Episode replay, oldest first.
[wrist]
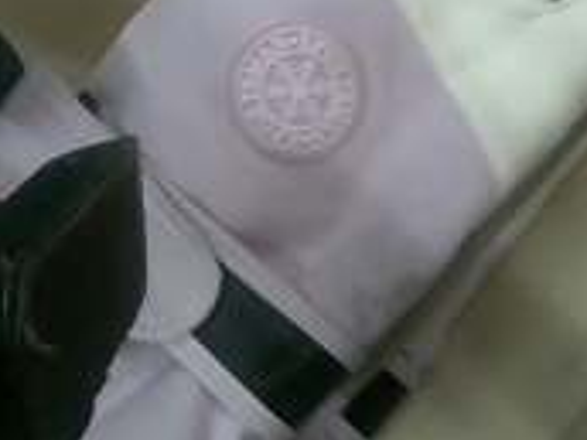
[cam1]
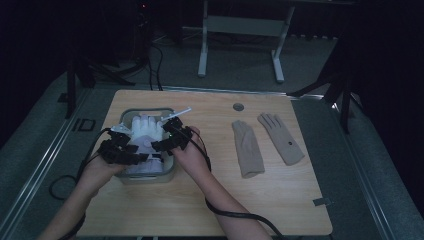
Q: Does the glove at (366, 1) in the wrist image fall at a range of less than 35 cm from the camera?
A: yep
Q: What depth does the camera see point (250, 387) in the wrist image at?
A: about 14.8 cm
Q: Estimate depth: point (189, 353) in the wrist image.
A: about 14.9 cm
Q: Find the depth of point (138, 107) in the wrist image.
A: about 16.4 cm
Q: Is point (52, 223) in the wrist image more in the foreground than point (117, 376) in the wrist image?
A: yep
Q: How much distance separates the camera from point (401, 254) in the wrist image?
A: about 15.9 cm
